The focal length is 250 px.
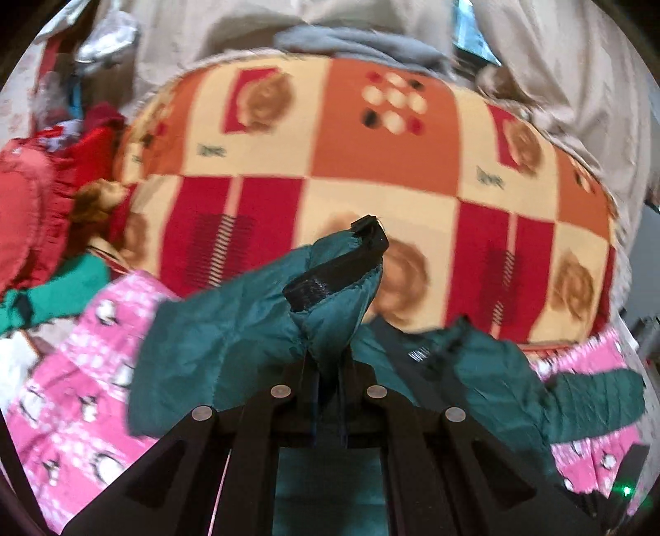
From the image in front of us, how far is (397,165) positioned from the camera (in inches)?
14.78

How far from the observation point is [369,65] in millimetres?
355

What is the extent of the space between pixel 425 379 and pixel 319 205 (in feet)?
1.017

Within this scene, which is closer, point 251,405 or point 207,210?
point 251,405

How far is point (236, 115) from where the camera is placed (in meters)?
0.376

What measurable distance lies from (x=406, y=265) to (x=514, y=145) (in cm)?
34.2

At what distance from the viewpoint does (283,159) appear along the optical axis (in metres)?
0.394

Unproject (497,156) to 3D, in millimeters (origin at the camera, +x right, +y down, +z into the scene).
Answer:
(310, -222, 358)

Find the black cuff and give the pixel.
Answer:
(342, 264)

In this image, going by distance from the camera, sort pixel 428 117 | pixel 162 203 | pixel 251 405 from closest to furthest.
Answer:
pixel 251 405 → pixel 428 117 → pixel 162 203

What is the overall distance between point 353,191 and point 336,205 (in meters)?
0.035

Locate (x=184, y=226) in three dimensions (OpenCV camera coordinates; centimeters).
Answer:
(-27.0, -9.1, 40.7)

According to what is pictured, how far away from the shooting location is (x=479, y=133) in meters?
0.355

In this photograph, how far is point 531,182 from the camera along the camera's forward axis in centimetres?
35.8

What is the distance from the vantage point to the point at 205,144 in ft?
1.291

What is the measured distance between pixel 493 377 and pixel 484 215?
0.280 meters

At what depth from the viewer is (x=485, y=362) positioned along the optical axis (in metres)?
0.346

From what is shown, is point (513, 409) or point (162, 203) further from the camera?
point (162, 203)
